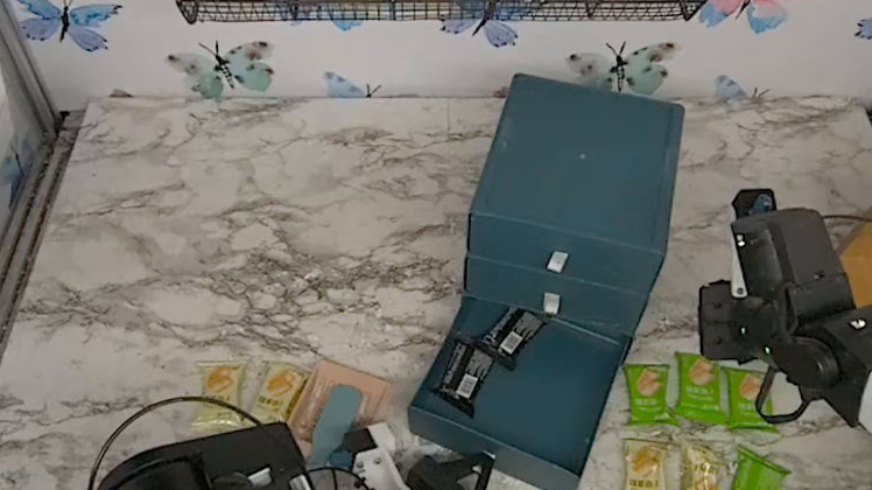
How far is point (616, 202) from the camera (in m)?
0.847
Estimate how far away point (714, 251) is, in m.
1.084
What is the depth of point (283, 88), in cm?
125.9
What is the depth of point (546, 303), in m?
0.903
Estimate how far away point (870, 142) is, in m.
1.192
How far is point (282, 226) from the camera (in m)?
1.105
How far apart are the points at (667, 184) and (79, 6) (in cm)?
76.5
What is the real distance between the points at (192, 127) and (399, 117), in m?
0.286
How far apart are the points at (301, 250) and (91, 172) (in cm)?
31.8
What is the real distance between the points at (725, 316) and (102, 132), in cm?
85.8
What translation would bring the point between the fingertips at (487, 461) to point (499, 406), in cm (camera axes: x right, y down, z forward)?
1.7, -4.0, 6.5
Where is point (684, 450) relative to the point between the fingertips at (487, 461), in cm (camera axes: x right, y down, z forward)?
20.2, -0.8, 1.0
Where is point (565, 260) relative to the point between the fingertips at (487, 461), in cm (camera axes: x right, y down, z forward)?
7.3, -20.5, -3.8
